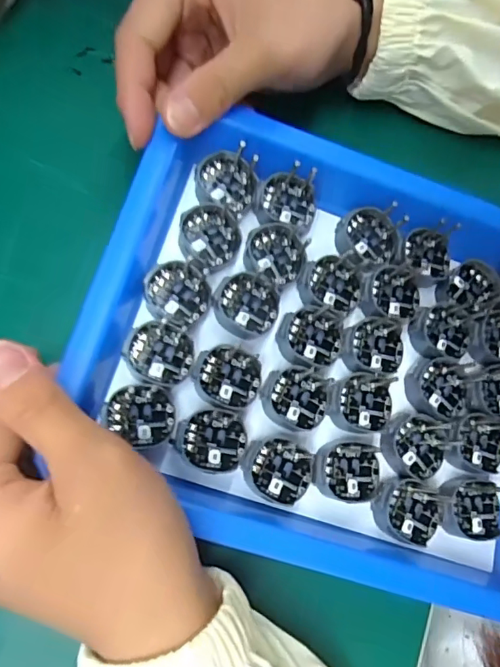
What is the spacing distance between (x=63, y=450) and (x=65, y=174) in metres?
0.15

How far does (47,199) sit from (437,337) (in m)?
0.20

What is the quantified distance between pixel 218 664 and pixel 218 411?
0.09 meters

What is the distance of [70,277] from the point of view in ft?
0.78

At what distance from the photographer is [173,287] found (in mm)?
220

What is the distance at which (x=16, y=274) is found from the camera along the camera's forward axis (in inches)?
9.32

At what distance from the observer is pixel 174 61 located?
0.23 meters

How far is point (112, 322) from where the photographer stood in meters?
0.22

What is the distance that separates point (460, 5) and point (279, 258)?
14.4 cm

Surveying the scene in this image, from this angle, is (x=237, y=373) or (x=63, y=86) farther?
(x=63, y=86)

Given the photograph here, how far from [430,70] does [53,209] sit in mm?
194

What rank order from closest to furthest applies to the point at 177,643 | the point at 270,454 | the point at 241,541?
1. the point at 177,643
2. the point at 241,541
3. the point at 270,454

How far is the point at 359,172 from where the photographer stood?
0.24m

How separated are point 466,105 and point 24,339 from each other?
24.4cm

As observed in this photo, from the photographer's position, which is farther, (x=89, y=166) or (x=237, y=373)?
(x=89, y=166)

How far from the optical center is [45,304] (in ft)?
0.77

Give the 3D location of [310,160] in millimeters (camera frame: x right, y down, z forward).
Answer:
(28, -79, 234)

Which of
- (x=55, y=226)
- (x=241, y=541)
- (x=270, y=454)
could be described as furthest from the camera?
(x=55, y=226)

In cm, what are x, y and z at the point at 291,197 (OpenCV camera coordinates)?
(1.9, -6.4, 24.2)

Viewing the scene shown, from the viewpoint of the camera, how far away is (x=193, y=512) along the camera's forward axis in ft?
0.61

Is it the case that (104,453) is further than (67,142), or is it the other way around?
(67,142)

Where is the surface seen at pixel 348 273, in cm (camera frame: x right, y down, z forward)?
(4.6, -2.8, 23.7)

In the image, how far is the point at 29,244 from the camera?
24.2 centimetres
